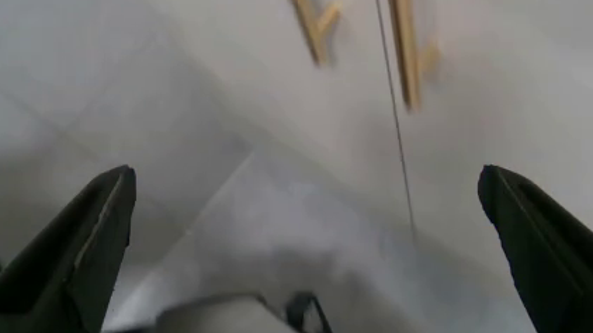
Query: What's the distance from my viewpoint to point (73, 31)?
(A) 1.150 m (B) 0.625 m (C) 2.116 m (D) 3.893 m
Result: (B) 0.625 m
Query: Which one is deeper in the image, point (190, 166) or point (58, 31)?
(A) point (58, 31) (B) point (190, 166)
Result: (B) point (190, 166)
Query: Is point (478, 330) located more distant from the camera compared to point (151, 229)?
(A) No (B) Yes
Result: (A) No
Query: From the camera's point of view, is point (381, 305) more than 0.49 m away?
(A) Yes (B) No
Result: (A) Yes
